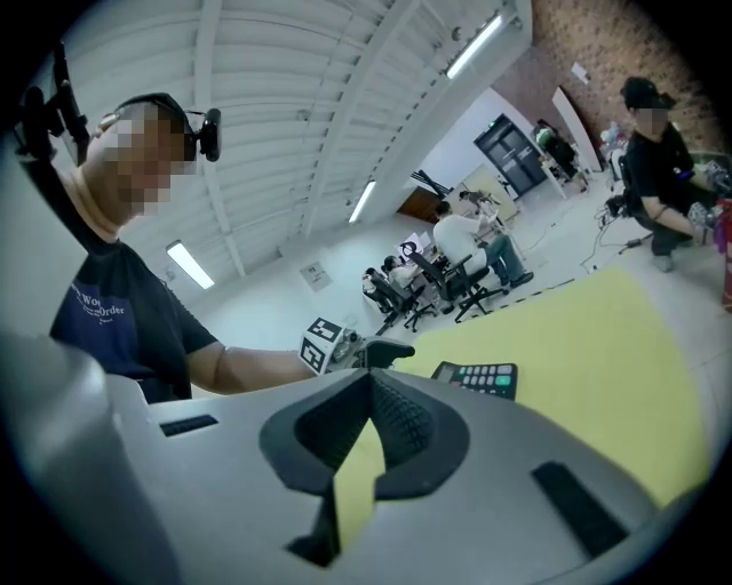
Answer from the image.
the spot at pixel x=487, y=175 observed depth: 369 cm
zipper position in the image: can't see any zipper
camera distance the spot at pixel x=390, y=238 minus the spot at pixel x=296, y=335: 181 cm
